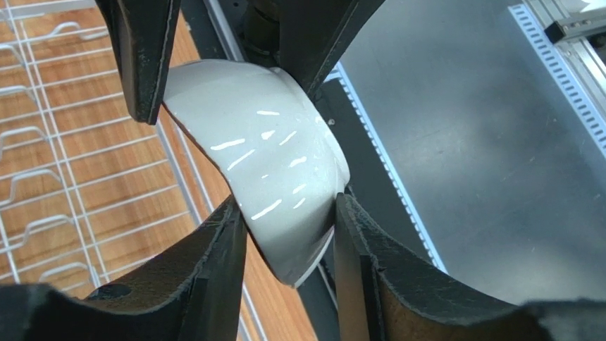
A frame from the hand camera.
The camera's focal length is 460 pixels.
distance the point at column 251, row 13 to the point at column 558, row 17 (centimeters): 55
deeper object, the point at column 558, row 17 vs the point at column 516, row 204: point at column 558, row 17
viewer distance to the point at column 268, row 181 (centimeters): 13
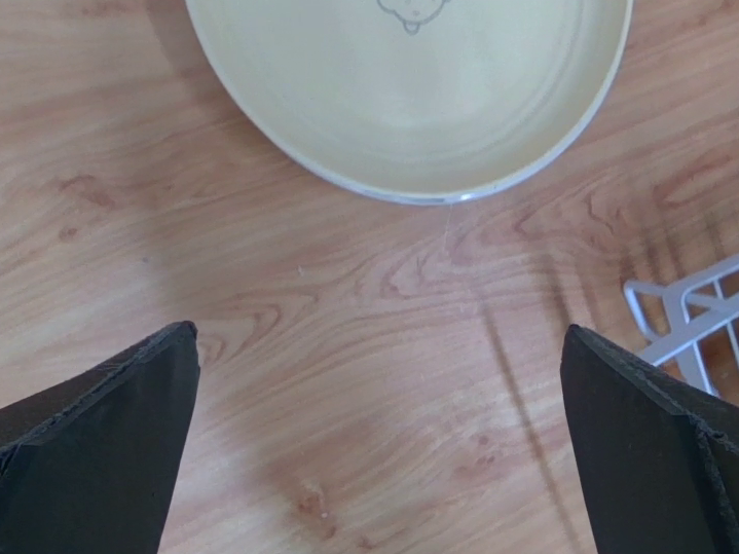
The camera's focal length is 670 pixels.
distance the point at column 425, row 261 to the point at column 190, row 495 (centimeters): 16
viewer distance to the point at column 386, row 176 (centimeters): 29
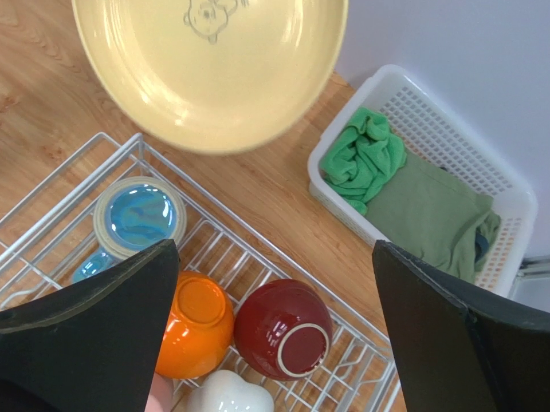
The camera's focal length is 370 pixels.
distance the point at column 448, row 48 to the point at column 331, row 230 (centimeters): 31
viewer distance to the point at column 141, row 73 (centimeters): 31
